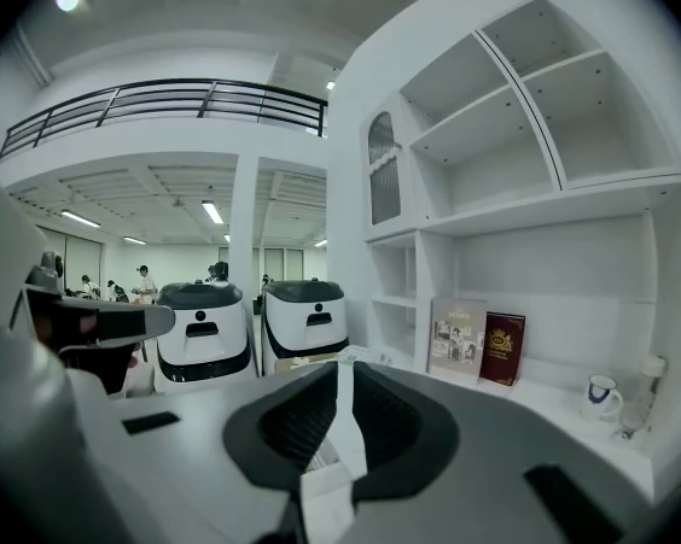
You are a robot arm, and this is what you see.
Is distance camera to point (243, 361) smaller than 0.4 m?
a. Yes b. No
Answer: b. No
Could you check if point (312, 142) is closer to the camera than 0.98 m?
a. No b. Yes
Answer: a. No
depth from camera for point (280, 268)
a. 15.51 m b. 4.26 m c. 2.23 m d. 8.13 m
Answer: b. 4.26 m
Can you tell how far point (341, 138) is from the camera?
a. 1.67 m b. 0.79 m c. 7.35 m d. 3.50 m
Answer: a. 1.67 m
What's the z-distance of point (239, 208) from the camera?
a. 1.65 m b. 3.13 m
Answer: a. 1.65 m
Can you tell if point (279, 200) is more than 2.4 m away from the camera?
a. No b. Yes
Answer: b. Yes
